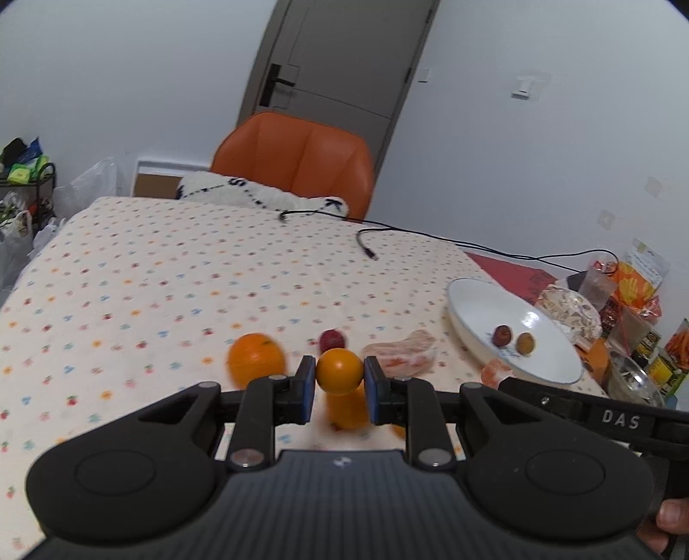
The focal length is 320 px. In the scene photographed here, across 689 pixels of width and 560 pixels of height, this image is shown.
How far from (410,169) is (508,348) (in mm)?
1443

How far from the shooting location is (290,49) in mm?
1290

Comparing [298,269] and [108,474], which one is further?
[298,269]

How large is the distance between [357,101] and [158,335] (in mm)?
1758

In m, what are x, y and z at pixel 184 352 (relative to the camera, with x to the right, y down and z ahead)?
(-0.117, 0.048, 0.215)

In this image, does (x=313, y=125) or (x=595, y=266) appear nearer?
(x=595, y=266)

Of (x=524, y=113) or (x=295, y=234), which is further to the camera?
(x=524, y=113)

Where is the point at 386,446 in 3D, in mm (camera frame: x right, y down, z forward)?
(31, 109, 199)

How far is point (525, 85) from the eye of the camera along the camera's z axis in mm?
925

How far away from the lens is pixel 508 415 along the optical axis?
0.080 m

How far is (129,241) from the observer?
314 mm

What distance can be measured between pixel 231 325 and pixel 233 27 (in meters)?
1.640

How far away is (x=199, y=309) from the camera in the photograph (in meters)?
0.262

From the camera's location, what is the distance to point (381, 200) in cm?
184.1

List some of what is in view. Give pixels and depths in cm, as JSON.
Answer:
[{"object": "small red fruit", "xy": [332, 339], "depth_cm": 25.8}, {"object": "small orange fruit", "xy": [339, 371], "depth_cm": 14.5}, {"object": "larger orange", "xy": [256, 359], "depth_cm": 19.4}]

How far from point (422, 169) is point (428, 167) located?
4.5 centimetres

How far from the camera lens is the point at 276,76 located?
1354 millimetres

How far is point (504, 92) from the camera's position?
3.380ft
